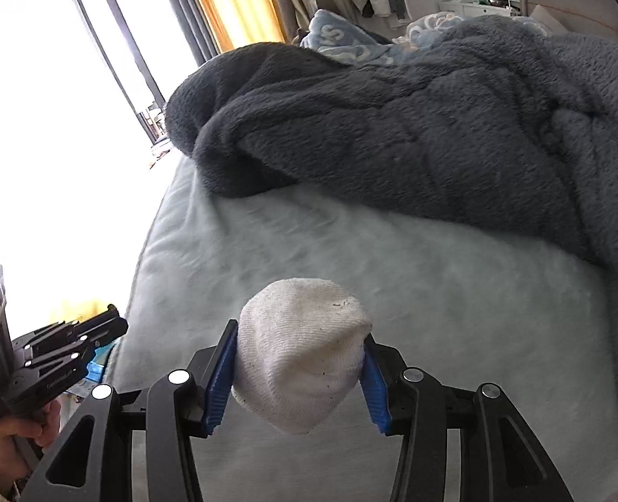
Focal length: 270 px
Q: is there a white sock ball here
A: Yes
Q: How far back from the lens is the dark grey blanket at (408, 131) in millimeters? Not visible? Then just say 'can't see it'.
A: 230 mm
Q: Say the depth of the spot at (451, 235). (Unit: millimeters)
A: 224 mm
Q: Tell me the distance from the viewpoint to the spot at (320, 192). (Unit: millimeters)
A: 312 mm
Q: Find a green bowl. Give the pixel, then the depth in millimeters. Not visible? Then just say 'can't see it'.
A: can't see it
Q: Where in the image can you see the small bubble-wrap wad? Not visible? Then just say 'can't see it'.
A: can't see it
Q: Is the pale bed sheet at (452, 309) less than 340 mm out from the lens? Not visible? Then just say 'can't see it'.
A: Yes
